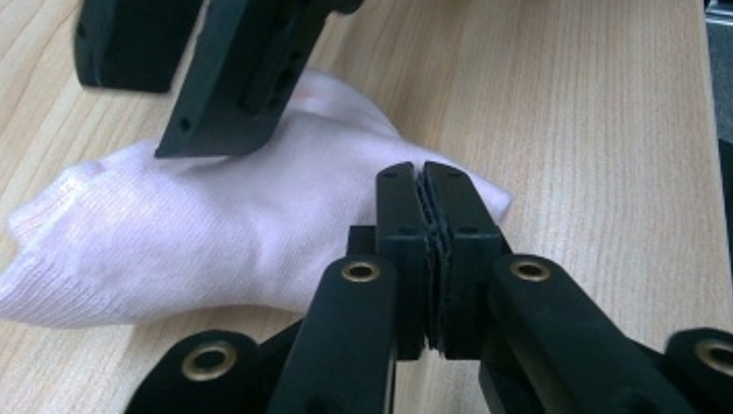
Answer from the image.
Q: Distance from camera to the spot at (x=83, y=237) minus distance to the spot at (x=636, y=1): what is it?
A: -0.066 metres.
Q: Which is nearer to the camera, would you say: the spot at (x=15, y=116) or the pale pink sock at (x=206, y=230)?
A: The pale pink sock at (x=206, y=230).
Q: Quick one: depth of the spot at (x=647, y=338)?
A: 0.108 metres.
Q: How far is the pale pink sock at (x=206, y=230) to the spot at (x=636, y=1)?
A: 0.166 metres.
